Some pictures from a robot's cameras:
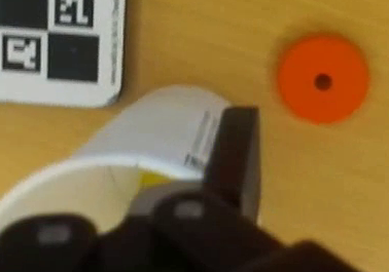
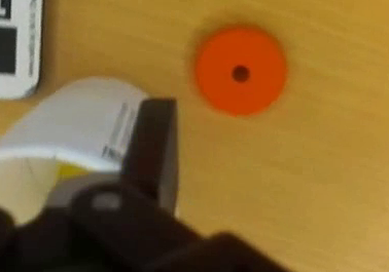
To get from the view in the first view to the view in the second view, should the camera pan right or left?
right
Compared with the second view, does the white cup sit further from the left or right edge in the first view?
left
